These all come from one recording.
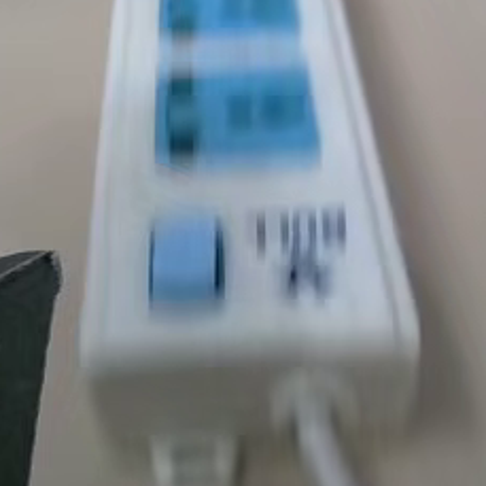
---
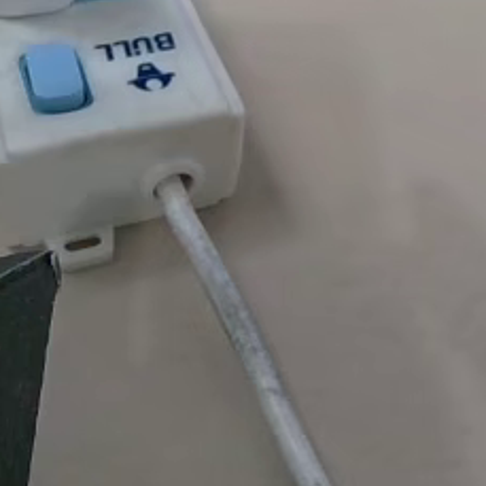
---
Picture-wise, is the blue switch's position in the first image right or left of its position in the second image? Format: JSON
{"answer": "right"}
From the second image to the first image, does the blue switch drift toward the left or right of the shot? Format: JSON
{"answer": "right"}
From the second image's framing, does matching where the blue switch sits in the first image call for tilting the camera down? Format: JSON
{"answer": "no"}
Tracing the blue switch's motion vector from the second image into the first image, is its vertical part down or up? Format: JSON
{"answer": "down"}
